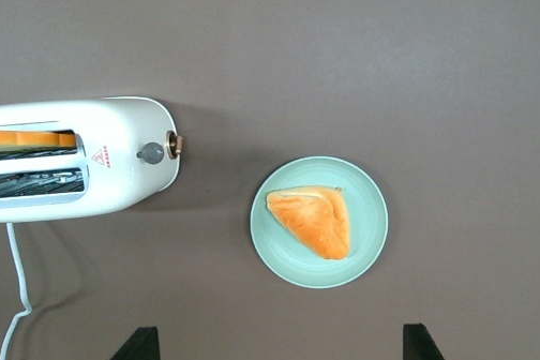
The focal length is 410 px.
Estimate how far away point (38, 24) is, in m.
0.57
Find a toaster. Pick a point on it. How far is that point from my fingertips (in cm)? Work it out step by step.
Where the fingertips would meet: pixel (285, 321), depth ≈ 15.5 cm
Toaster: pixel (121, 160), depth ≈ 44.2 cm
Ahead = object depth - fingertip depth = 44.2 - 15.5 = 28.7 cm
Right of the fingertips ≈ -19.4 cm
Down from the fingertips ≈ -7.5 cm
Total distance = √(ahead² + right² + down²) = √(28.7² + (-19.4)² + (-7.5)²) = 35.4 cm
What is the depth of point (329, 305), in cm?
64.9
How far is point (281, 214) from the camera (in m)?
0.58
